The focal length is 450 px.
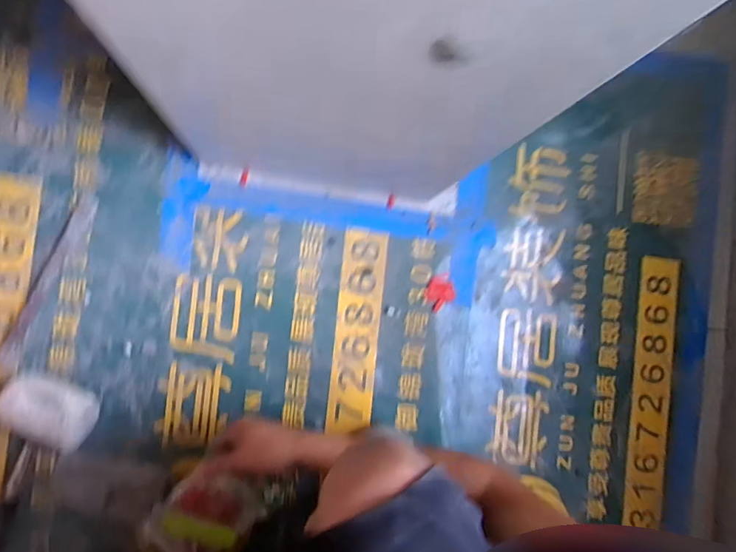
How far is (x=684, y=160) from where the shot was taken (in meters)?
0.72

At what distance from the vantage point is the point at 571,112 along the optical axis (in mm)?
719

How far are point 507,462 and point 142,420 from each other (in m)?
0.55

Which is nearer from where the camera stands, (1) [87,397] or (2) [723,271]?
(1) [87,397]

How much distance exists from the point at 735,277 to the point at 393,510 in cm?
78.4

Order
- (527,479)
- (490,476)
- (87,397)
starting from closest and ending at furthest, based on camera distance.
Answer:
(490,476)
(87,397)
(527,479)

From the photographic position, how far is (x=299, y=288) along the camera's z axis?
66.2cm

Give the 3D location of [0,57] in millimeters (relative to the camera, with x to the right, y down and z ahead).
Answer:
(-504, -300, 609)

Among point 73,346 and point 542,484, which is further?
point 542,484

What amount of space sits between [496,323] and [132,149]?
59.8 cm

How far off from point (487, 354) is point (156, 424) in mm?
497

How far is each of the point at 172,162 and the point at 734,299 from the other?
0.92 metres

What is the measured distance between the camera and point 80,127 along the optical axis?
0.62 meters

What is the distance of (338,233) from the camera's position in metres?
0.68

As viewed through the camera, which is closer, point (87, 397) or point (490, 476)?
point (490, 476)

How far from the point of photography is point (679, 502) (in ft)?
2.52

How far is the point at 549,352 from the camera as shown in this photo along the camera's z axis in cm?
73.2

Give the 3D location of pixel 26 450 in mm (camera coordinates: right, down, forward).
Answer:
(-444, 227, 577)

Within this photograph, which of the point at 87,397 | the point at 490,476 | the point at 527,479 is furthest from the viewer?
the point at 527,479

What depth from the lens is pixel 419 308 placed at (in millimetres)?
686

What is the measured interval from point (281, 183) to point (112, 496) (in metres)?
0.50

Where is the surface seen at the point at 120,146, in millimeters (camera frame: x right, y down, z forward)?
(-349, -183, 629)

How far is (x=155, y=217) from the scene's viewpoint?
2.078 feet
